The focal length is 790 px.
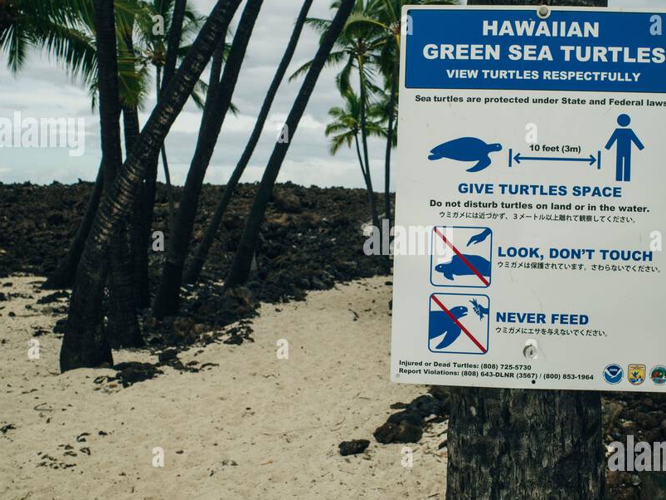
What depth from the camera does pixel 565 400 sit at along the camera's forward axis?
2856mm

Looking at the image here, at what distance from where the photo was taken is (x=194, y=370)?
12066 mm

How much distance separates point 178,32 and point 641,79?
1362 centimetres

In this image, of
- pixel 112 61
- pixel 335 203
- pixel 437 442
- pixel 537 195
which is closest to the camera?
pixel 537 195

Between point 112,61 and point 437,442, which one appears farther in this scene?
point 112,61

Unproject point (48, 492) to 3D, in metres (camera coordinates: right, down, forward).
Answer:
(-2.70, 2.32, 7.75)

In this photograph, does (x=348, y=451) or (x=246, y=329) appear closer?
(x=348, y=451)

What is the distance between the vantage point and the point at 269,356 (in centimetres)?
1297

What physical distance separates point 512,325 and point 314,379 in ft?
29.4

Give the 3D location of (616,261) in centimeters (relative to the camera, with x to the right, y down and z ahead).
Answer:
(100, 4, 270)

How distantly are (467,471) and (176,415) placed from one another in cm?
749

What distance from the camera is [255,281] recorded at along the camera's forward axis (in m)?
18.8

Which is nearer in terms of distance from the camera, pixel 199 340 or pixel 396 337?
pixel 396 337

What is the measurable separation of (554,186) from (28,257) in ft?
73.1

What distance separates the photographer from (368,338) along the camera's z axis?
14.2 meters

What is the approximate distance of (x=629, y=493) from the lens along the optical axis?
592 centimetres

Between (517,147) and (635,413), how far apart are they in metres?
4.90

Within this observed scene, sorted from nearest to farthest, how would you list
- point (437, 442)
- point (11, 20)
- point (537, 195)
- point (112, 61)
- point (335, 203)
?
point (537, 195), point (437, 442), point (112, 61), point (11, 20), point (335, 203)

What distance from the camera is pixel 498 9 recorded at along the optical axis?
278 centimetres

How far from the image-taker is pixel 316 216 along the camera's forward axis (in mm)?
28817

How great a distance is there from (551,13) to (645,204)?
2.48 feet

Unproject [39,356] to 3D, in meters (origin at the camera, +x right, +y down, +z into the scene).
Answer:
(-4.73, 1.74, 13.25)

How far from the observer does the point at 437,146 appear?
278 cm
